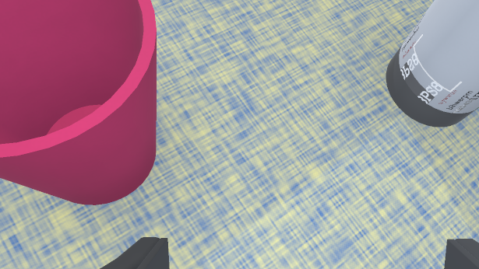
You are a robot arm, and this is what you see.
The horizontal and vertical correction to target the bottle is 6.3 cm right and 7.9 cm up.
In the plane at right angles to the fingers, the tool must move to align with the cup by 8.7 cm left and 6.6 cm up.
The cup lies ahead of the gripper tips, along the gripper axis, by 2.6 cm.
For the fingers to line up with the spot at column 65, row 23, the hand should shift 7.9 cm left.
